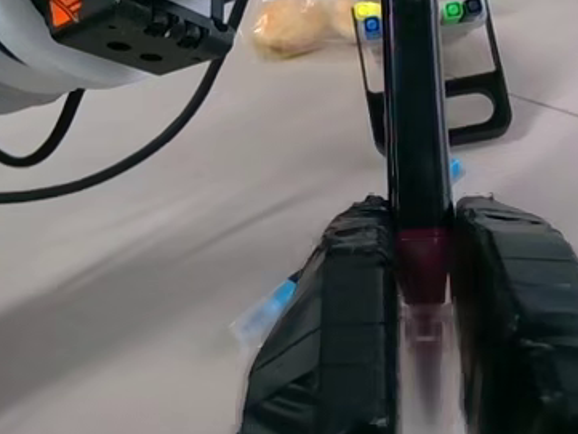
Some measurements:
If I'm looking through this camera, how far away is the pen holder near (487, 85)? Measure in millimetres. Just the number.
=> 336
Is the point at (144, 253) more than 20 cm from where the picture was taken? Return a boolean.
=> True
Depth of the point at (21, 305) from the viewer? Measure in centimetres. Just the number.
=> 32.5
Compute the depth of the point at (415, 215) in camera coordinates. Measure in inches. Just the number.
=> 3.8
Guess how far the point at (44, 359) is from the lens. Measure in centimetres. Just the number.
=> 28.9
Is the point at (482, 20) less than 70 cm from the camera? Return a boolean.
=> True
